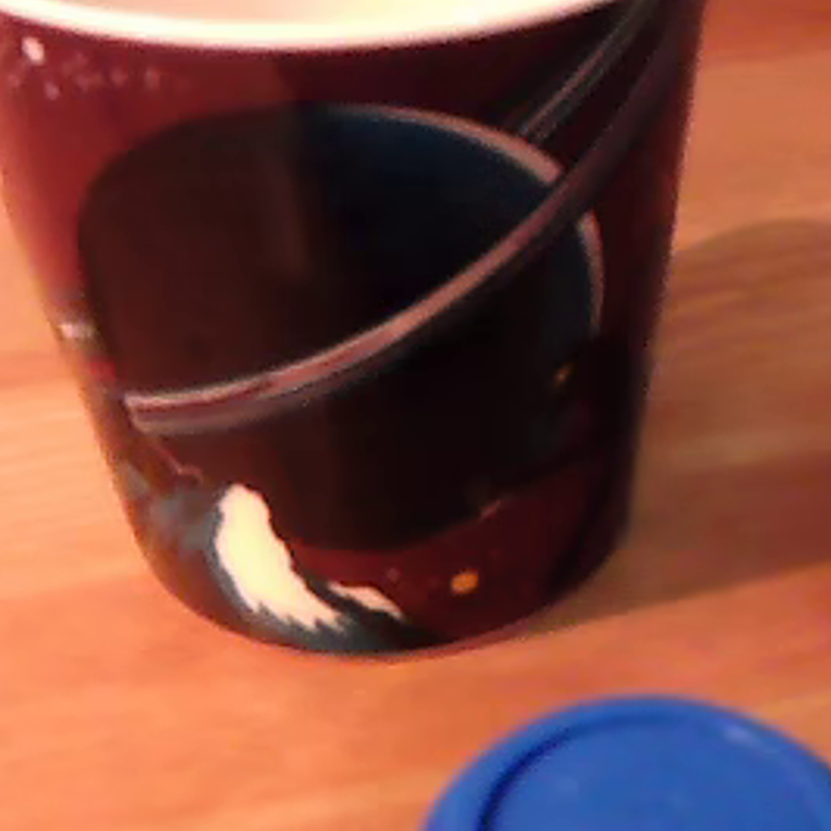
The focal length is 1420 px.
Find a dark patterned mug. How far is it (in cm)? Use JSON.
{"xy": [332, 117], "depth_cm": 12.4}
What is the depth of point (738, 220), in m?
0.264
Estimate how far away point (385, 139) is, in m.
0.127
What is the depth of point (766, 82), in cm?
31.1
